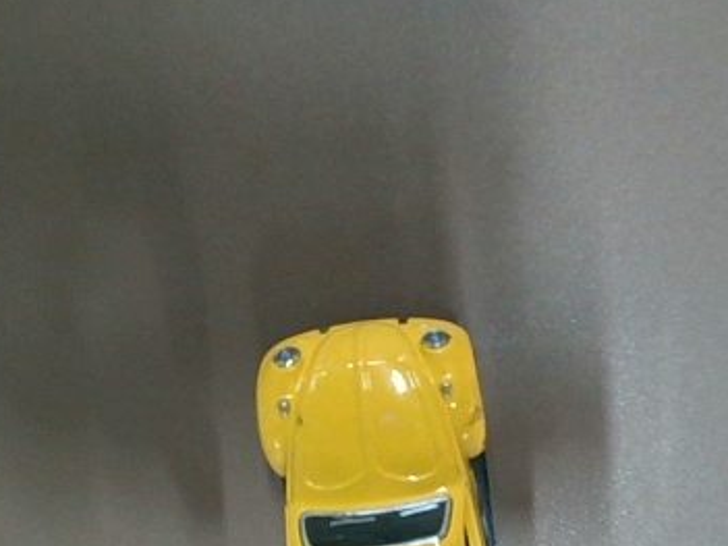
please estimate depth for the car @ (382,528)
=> 141 mm
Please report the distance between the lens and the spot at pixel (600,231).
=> 175 mm
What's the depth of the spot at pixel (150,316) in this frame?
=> 185 mm
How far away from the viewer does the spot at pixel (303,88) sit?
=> 180 mm
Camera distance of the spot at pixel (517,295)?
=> 177 mm
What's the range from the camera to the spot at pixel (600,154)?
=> 174 mm
